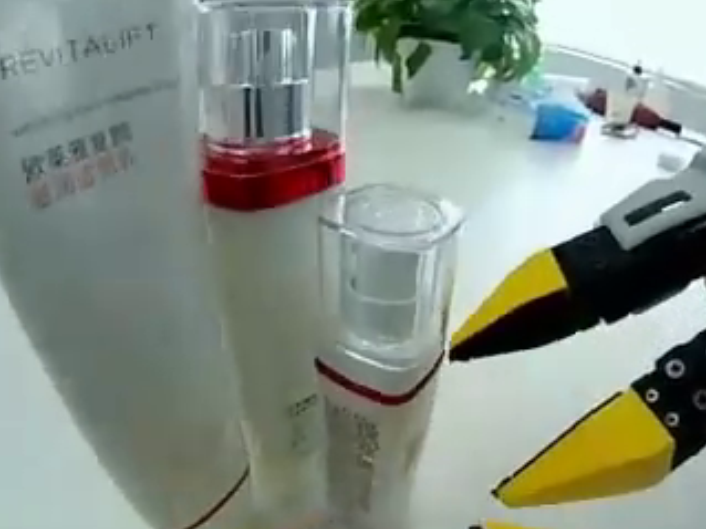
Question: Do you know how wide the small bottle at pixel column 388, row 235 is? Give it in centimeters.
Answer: About 2.9 cm.

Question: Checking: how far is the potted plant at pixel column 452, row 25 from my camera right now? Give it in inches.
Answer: 27.5 in from the camera.

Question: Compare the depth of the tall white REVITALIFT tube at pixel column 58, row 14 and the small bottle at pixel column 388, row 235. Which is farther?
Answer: The small bottle sits farther back.

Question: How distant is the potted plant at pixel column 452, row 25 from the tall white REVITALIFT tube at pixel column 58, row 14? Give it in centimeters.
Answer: Just about 80.8 cm.

